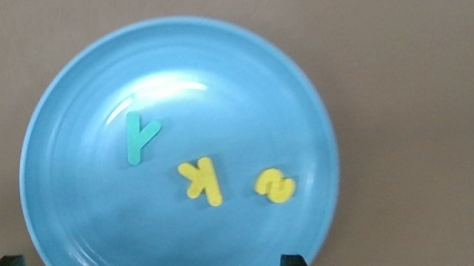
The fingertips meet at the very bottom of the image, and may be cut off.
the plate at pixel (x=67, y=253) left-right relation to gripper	Left
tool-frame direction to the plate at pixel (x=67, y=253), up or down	Down
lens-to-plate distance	27 centimetres
